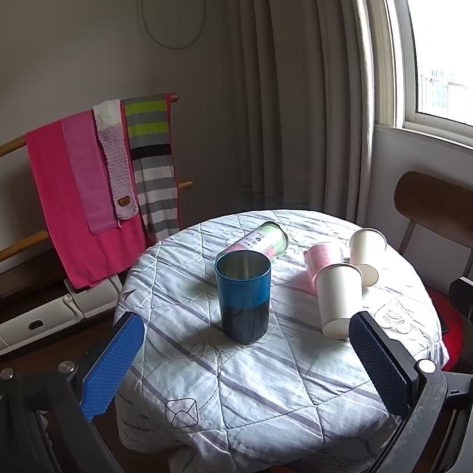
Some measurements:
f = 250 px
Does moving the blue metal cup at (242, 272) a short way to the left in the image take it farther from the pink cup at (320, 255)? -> Yes
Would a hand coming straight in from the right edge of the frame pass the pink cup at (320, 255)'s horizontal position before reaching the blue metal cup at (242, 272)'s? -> Yes
